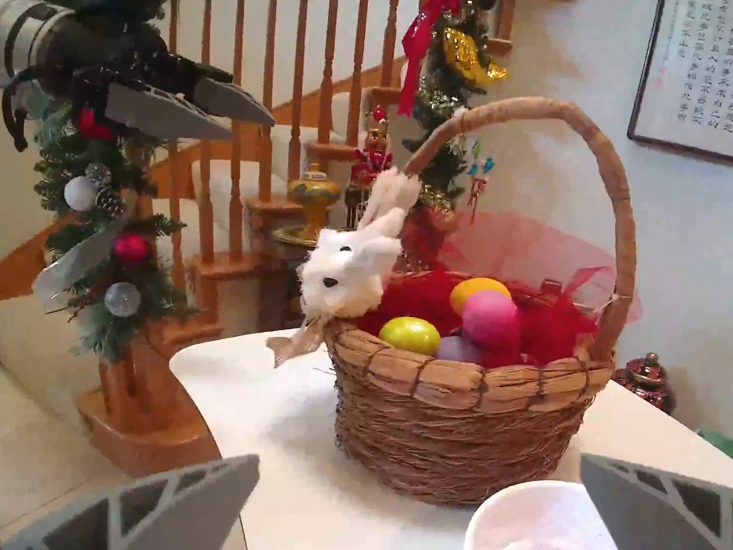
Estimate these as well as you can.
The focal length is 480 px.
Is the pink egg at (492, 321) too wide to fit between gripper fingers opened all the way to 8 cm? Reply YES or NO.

NO

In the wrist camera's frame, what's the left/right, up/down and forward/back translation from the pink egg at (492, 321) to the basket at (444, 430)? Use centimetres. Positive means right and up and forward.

(-3.5, -7.3, -1.8)

